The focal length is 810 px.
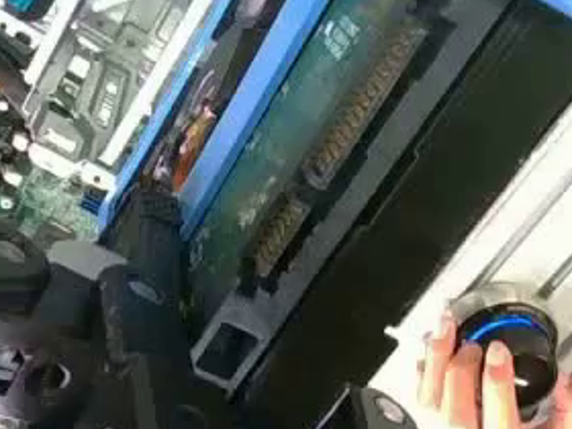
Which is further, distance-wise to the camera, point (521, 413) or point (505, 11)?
point (521, 413)

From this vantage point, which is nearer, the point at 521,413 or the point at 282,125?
the point at 282,125

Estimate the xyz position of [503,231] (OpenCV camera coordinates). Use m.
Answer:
(0.128, 0.012, 0.508)

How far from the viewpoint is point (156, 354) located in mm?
102

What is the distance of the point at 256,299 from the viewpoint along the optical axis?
12.7 cm

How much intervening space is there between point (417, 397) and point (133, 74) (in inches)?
12.23

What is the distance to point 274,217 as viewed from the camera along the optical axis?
0.413 feet

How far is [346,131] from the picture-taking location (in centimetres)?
12.1

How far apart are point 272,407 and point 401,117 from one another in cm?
4.9

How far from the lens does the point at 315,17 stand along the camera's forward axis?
0.474 ft

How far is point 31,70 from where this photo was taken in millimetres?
292

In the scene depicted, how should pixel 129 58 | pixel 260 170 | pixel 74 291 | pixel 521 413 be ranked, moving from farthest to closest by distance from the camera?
pixel 521 413, pixel 129 58, pixel 260 170, pixel 74 291

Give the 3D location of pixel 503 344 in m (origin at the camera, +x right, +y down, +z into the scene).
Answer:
(0.125, 0.076, 0.488)

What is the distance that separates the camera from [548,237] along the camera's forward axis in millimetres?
512

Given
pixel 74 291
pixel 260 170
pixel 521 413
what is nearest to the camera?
pixel 74 291

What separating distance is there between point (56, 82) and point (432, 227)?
8.05 inches

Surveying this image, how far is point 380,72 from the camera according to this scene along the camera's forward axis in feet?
0.388

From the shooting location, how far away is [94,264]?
4.72 inches

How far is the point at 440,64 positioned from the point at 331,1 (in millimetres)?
33

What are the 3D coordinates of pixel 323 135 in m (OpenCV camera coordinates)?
(0.005, -0.011, 0.123)

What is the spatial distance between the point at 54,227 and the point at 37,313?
0.359m
